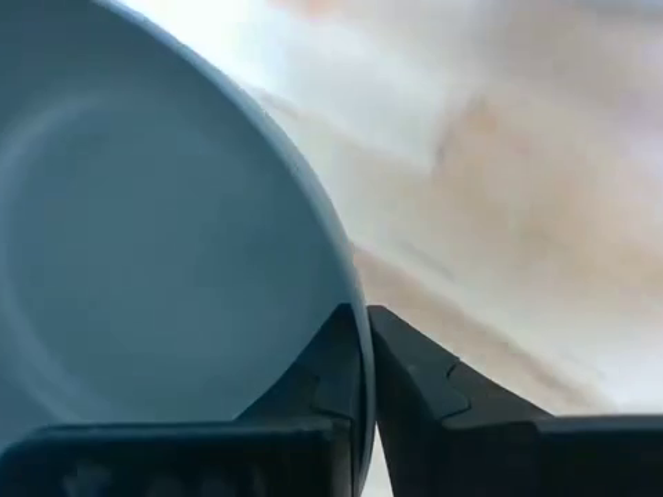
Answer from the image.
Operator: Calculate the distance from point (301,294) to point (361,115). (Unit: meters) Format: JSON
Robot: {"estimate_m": 0.126}
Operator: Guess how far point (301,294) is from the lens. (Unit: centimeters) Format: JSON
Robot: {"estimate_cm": 12.3}
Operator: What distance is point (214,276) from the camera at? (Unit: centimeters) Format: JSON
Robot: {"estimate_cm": 12.9}
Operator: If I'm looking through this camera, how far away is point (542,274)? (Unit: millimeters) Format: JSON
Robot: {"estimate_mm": 192}
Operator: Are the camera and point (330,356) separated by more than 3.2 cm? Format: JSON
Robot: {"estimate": true}
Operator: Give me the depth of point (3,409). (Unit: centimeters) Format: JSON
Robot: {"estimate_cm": 13.6}
